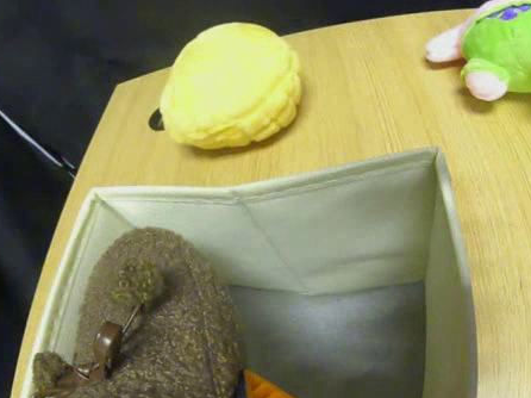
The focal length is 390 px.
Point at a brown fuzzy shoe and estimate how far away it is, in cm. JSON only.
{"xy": [154, 343], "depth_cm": 12.8}
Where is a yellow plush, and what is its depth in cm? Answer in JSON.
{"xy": [230, 84], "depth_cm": 36.8}
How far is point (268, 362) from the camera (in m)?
0.29
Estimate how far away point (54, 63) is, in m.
0.65
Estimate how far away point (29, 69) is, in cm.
65.1
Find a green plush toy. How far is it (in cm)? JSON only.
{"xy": [522, 48], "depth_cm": 23.8}
